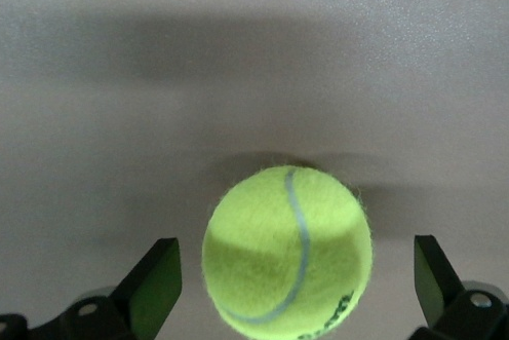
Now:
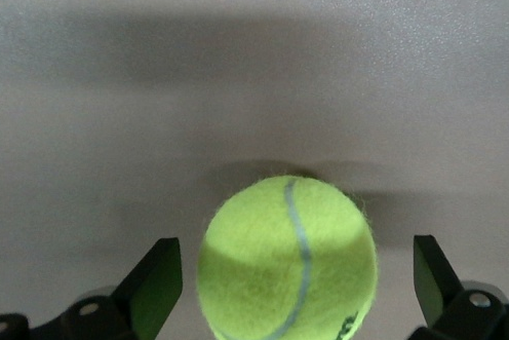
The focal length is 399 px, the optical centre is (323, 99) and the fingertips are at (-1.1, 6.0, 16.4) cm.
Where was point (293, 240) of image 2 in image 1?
[293, 224]
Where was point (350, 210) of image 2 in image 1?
[346, 197]
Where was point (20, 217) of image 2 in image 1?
[33, 206]
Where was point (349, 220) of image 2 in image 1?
[345, 206]
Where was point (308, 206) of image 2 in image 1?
[307, 193]
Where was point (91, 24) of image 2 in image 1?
[102, 23]
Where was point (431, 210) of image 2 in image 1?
[424, 199]
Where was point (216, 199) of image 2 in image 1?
[220, 188]
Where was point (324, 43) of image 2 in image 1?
[322, 41]
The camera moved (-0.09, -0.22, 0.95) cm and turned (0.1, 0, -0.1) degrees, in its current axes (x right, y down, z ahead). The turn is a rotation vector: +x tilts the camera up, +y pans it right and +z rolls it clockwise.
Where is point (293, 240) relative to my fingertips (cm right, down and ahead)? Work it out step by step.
In image 1: (293, 224)
Lens distortion: small, but there's too little parallax to triangulate reliably
Estimated depth ≈ 13.6 cm
Right of the camera = (x - centre x) * depth / focal length = (293 - 323) * 13.6 / 399 = -1.0 cm
Down from the camera = (y - centre y) * depth / focal length = (240 - 99) * 13.6 / 399 = 4.8 cm
From the fingertips = (right, down, depth) - fingertips = (-1.0, 4.8, 13.6) - (-1.1, 6.0, 16.4) = (0.1, -1.2, -2.8) cm
Is that point where the fingertips would close? maybe
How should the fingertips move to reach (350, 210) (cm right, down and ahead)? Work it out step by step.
In image 1: (346, 197)
Lens distortion: small
With the camera's turn undone = (346, 197) rotated by (-0.1, 0, 0.1) degrees = (346, 198)
Parallax in y = 198 - 210 = -12 px
Pixels from centre = 198 - 99 = 99 px
Depth = (focal length * move down - pixels from centre * move ahead) / parallax = (399 * (-0.22) - 99 * 0.95) / (-12) = (-87.78 - 94.05) / (-12) = -181.83 / (-12) = 15.2 cm
Right of the camera = (x - centre x) * depth / focal length = (350 - 323) * 15.2 / 399 = 1.0 cm
Down from the camera = (y - centre y) * depth / focal length = (210 - 99) * 15.2 / 399 = 4.2 cm
From the fingertips = (right, down, depth) - fingertips = (1.0, 4.2, 15.2) - (-1.1, 6.0, 16.4) = (2.1, -1.8, -1.2) cm
Is that point where the fingertips would close? no
